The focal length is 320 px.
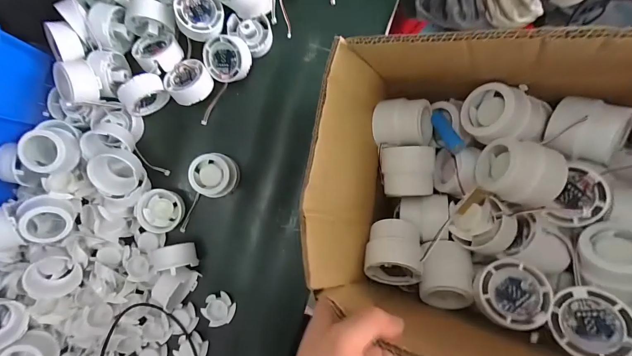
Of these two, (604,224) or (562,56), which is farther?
(604,224)

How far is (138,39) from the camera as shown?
408 millimetres

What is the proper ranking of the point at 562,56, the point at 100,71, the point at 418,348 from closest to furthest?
1. the point at 562,56
2. the point at 418,348
3. the point at 100,71

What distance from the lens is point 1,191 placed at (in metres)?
0.384

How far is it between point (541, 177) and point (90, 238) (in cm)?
49.1

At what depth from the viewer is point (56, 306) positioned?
381 millimetres

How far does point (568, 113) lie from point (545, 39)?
113 millimetres

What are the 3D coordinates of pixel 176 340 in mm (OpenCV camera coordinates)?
(-184, 214, 419)

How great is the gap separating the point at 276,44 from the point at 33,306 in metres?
0.437

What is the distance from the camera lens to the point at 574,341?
25.0cm

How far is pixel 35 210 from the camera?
14.00 inches

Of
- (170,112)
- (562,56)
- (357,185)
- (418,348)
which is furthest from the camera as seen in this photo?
(170,112)

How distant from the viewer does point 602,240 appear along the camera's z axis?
279 mm

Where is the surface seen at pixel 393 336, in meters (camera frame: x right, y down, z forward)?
(0.053, 0.109, 0.218)

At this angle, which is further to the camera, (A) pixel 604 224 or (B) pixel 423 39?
(A) pixel 604 224

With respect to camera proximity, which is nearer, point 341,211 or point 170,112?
point 341,211

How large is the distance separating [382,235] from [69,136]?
38.1 cm

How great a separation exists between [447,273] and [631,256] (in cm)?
14.3

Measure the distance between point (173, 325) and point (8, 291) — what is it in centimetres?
18.8

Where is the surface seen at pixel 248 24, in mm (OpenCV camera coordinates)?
(-84, -192, 397)

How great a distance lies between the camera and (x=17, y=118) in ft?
1.232

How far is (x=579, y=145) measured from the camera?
0.280 metres

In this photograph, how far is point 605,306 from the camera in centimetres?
24.7
